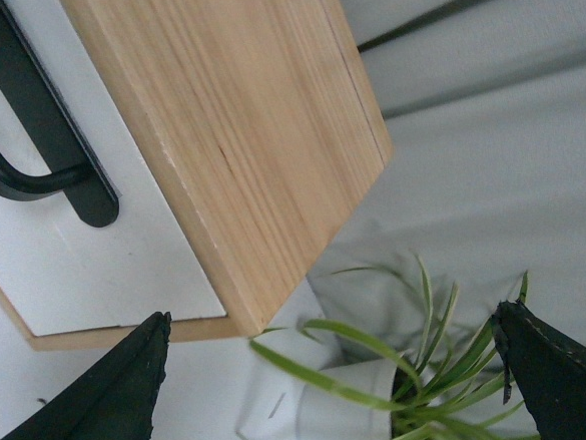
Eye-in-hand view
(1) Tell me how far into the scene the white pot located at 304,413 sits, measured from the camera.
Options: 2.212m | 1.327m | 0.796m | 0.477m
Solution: 0.477m
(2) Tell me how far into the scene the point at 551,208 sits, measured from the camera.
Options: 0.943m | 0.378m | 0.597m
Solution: 0.378m
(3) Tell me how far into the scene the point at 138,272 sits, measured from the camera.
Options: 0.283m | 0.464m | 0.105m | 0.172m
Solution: 0.172m
